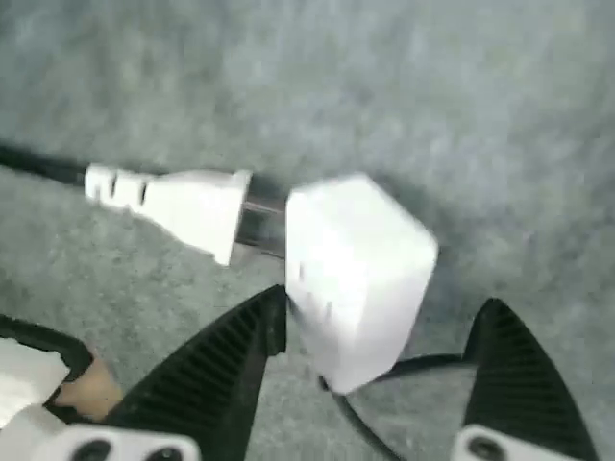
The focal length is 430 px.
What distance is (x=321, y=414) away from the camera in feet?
0.513

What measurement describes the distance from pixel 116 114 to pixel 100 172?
16mm

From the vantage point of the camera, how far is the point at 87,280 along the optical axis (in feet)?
0.448

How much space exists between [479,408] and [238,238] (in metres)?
0.072

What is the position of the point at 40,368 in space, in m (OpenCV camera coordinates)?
(-0.093, 0.046, 0.146)

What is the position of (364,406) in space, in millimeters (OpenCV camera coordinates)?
(17, 61, 151)

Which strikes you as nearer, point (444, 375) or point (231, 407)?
point (231, 407)

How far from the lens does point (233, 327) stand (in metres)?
0.105

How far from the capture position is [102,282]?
136mm

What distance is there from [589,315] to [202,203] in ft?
0.361

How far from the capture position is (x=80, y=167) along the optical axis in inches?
4.56

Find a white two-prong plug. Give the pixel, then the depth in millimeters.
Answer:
(183, 206), 108 millimeters

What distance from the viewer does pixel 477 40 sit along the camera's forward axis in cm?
9.1

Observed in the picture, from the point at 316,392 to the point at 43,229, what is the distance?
0.101 m

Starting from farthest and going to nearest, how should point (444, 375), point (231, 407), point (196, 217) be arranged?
1. point (444, 375)
2. point (196, 217)
3. point (231, 407)

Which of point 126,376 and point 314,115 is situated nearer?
point 314,115

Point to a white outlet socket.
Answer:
(359, 270)

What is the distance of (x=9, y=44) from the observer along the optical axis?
0.334 feet

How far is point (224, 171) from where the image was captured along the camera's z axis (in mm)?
112
